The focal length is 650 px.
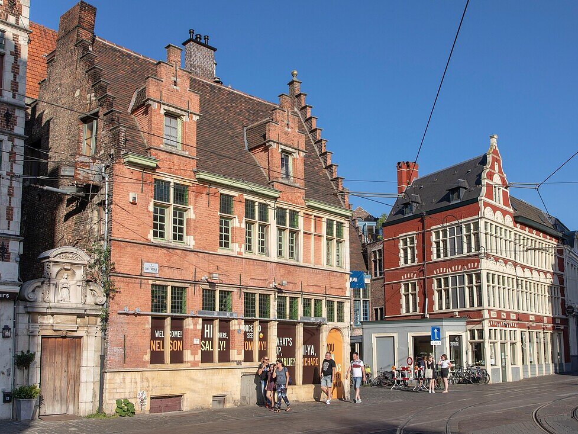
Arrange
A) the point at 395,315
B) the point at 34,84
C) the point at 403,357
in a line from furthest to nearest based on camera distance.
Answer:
the point at 395,315 → the point at 403,357 → the point at 34,84

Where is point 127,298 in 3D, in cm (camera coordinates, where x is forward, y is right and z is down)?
(2041, -509, 255)

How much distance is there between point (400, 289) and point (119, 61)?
30050mm

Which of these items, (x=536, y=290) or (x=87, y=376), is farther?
(x=536, y=290)

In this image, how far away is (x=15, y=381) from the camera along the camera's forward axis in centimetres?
1794

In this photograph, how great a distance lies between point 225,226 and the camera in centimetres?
2429

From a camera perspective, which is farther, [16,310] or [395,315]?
[395,315]

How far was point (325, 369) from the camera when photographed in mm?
24645

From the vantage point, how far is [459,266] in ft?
143

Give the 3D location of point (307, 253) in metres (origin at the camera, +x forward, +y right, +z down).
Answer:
(27.63, 0.78, 1.54)

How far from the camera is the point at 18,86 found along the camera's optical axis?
62.0 ft

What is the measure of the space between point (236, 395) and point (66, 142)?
1082 centimetres

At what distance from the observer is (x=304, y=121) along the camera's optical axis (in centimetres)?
3319

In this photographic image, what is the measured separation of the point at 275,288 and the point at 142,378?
7.05 meters

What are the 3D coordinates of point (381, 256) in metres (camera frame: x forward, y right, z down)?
(51.68, 7.35, 3.16)

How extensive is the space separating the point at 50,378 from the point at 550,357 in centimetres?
4104

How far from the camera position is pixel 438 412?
67.3ft

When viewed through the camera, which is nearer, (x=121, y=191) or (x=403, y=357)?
(x=121, y=191)

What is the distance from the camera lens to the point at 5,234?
18.0 m

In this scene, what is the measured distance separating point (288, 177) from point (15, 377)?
1361cm

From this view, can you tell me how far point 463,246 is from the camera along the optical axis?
4344 centimetres

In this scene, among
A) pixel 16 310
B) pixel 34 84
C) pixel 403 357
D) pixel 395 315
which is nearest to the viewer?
pixel 16 310

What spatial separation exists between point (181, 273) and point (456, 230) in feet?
86.8
